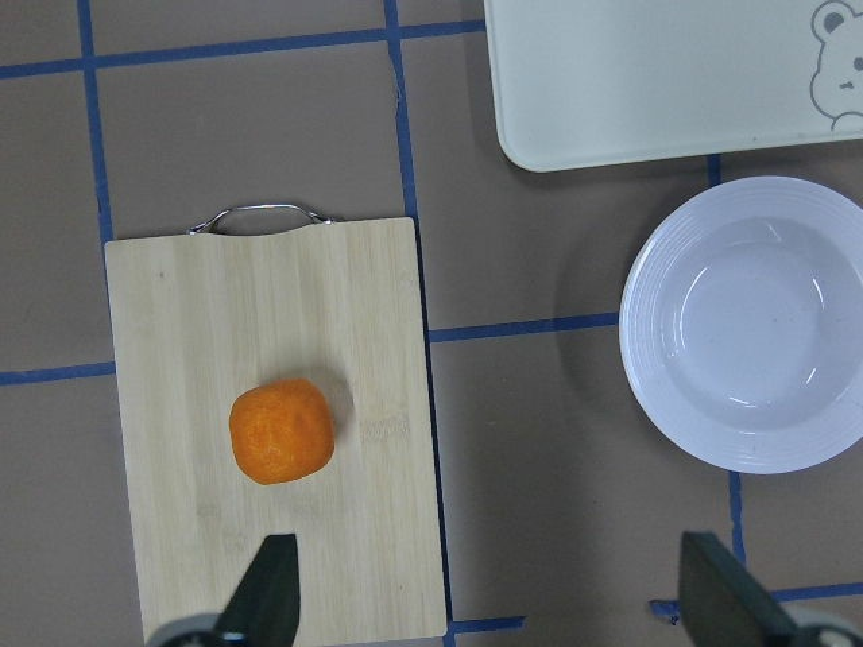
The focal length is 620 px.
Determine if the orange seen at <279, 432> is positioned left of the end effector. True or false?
true
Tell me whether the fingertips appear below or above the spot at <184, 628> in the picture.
above
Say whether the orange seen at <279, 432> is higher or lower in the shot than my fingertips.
higher
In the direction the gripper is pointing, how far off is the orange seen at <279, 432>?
267 mm
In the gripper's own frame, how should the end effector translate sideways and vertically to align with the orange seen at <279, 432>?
left 120 mm and down 44 mm
